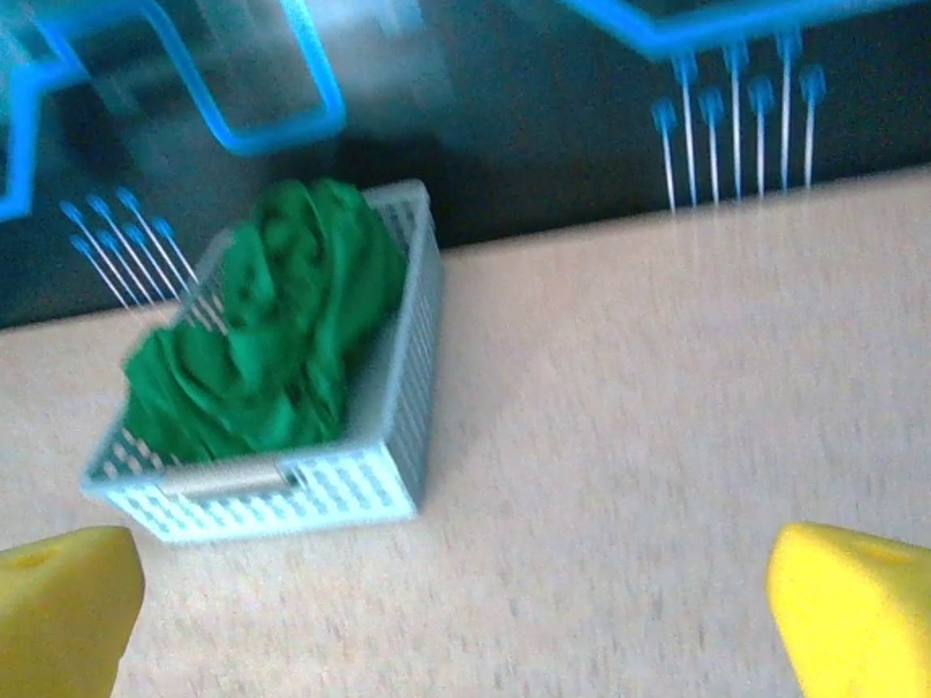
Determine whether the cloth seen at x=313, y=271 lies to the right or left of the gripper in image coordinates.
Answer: Left
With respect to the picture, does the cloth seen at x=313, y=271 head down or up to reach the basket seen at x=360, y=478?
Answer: Down
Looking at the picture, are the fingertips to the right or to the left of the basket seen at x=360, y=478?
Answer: Right
